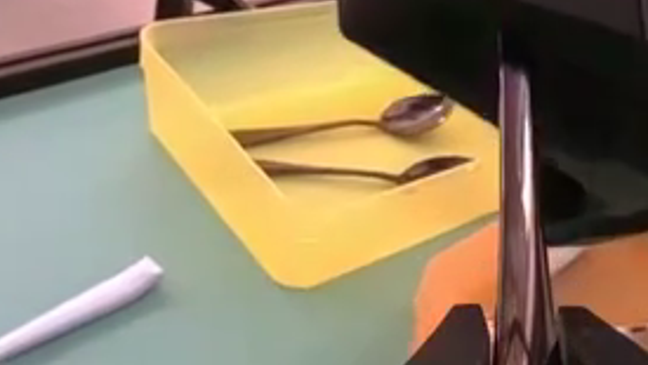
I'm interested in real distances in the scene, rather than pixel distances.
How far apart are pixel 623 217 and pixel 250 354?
10.57 inches

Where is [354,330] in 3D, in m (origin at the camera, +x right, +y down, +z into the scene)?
(0.018, 0.080, 0.413)

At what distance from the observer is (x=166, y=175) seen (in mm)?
481

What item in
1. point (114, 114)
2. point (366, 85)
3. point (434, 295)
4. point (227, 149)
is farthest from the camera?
point (366, 85)

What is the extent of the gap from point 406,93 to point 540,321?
1.712 ft

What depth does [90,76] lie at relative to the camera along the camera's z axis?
1.783ft

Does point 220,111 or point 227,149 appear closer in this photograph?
point 227,149

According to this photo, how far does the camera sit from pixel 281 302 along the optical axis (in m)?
0.421

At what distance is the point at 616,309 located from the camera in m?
0.457

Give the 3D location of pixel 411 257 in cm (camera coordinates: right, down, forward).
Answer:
(5.4, 4.6, 46.4)

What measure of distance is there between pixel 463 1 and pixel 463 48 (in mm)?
12

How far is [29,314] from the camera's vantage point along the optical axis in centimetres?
38.9

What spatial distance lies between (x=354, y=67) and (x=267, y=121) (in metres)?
0.097

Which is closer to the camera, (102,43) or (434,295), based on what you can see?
(434,295)

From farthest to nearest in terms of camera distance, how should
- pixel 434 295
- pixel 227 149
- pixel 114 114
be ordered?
pixel 114 114
pixel 227 149
pixel 434 295

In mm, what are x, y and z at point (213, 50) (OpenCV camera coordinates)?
(-69, -85, 518)

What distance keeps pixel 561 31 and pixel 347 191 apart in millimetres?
399

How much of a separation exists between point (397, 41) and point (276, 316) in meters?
0.309

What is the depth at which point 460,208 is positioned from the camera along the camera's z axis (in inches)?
18.80

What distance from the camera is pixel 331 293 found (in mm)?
431

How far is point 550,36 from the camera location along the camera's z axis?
0.105 metres

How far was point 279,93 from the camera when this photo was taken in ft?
1.854
